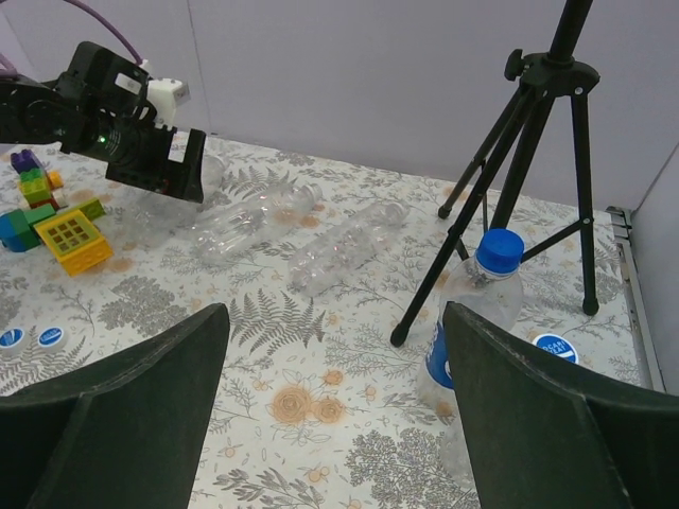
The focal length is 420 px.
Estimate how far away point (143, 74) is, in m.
0.476
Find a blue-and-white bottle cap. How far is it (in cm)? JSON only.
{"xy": [13, 339], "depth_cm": 49.2}
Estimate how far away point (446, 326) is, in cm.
14.8
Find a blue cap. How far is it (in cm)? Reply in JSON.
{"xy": [501, 249], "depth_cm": 28.8}
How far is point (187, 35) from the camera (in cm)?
72.3
